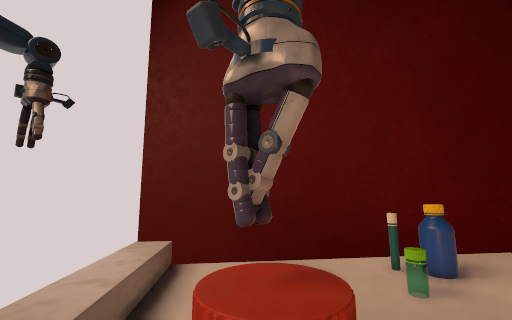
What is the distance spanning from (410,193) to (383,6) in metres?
1.54

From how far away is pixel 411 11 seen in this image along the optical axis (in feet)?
6.74

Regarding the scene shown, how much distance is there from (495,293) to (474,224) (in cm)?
197.2

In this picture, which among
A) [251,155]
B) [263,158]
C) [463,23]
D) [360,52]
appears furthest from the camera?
[463,23]

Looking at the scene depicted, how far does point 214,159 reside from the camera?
1.70 meters

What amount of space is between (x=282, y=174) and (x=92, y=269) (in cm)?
146.1

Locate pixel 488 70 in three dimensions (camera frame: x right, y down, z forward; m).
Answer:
(1.956, -0.753, 2.053)

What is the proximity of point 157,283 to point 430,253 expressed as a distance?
0.49 metres

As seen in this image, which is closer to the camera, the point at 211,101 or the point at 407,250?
the point at 407,250

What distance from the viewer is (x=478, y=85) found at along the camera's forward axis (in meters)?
2.02

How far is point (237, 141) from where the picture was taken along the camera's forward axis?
21.0 centimetres

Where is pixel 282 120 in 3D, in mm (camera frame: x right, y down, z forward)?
(21, -31, 194)

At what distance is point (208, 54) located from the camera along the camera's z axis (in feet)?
5.92

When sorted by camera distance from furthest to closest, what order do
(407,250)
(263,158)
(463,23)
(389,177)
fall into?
(463,23)
(389,177)
(407,250)
(263,158)

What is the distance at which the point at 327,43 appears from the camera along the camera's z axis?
1925 millimetres

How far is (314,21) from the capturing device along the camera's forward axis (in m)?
1.94

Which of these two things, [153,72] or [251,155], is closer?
[251,155]

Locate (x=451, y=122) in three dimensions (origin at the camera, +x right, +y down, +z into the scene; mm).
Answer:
(1557, -299, 1944)

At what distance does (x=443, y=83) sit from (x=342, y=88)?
0.87 meters

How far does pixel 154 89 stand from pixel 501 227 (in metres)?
2.78

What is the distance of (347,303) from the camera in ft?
0.51

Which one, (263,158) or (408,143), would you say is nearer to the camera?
(263,158)

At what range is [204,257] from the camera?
5.254ft
